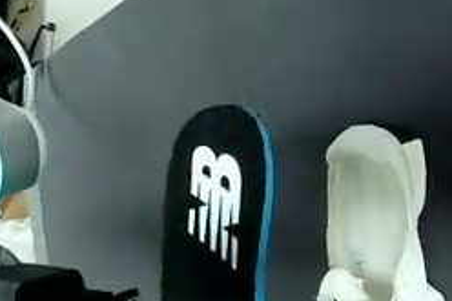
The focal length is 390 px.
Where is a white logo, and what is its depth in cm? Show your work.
Pixel: (217, 183)
Edges: (212, 251), (217, 156)
Apparent size = sqrt((217 - 212)**2 + (251 - 156)**2) = 95 px
Actual size ~ 4.6 cm
Depth = focal length * actual size / apparent size = 390 * 4.6 / 95 = 18.9 cm
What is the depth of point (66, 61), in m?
0.80
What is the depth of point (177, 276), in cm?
19.4
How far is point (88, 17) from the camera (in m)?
2.17
